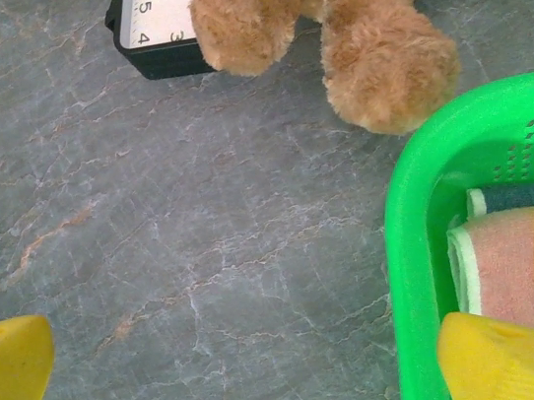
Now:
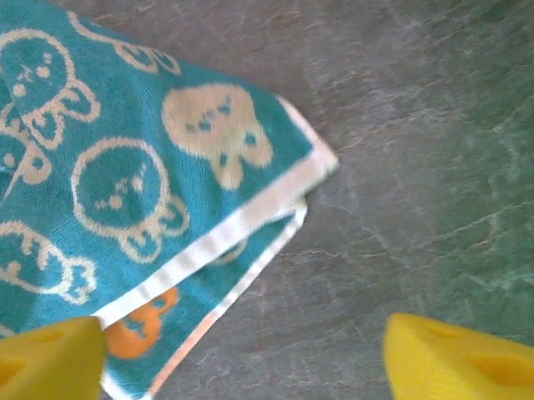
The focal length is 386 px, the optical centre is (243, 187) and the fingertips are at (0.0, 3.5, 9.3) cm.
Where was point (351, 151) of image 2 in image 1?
[280, 252]
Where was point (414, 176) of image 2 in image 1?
[327, 269]
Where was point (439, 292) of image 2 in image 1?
[356, 359]
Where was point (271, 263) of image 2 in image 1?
[228, 346]
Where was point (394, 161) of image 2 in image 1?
[312, 258]
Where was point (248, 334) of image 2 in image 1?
out of view
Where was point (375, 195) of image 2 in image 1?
[301, 285]
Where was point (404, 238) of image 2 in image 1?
[325, 318]
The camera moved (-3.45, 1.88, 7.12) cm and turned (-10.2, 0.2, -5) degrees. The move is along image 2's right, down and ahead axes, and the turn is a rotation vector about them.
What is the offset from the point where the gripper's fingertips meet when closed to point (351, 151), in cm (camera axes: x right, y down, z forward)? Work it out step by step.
In image 1: (280, 252)
Lens distortion: small
Corrected for the turn = (280, 252) rotated by (10.2, -0.2, 5) degrees = (275, 186)
Shift in x = 275 − 351 = -76 px
Pixels from centre = 275 − 243 = 32 px
Depth = (focal length × move right − pixels from centre × move ahead) ÷ shift = (386 × (-3.45) − 32 × 7.12) ÷ (-76) = (-1331.7 − 227.84) ÷ (-76) = -1559.54 ÷ (-76) = 20.5 cm
Right of the camera = (x − centre x) × depth ÷ focal length = (351 − 243) × 20.5 ÷ 386 = 5.7 cm
Down from the camera = (y − centre y) × depth ÷ focal length = (151 − 187) × 20.5 ÷ 386 = -1.9 cm
Offset = (right, down, depth) − fingertips = (5.7, -1.9, 20.5) − (0.0, 3.5, 9.3) = (5.7, -5.4, 11.2) cm
Between the fingers? no
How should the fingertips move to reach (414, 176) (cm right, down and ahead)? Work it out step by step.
In image 1: (327, 269)
Lens distortion: small
Corrected for the turn = (327, 269) rotated by (10.2, -0.2, 5) degrees = (319, 206)
Shift in x = 319 − 414 = -95 px
Pixels from centre = 319 − 243 = 76 px
Depth = (focal length × move right − pixels from centre × move ahead) ÷ shift = (386 × (-3.45) − 76 × 7.12) ÷ (-95) = (-1331.7 − 541.12) ÷ (-95) = -1872.82 ÷ (-95) = 19.7 cm
Right of the camera = (x − centre x) × depth ÷ focal length = (414 − 243) × 19.7 ÷ 386 = 8.7 cm
Down from the camera = (y − centre y) × depth ÷ focal length = (176 − 187) × 19.7 ÷ 386 = -0.6 cm
Offset = (right, down, depth) − fingertips = (8.7, -0.6, 19.7) − (0.0, 3.5, 9.3) = (8.7, -4.1, 10.4) cm
Between the fingers? no
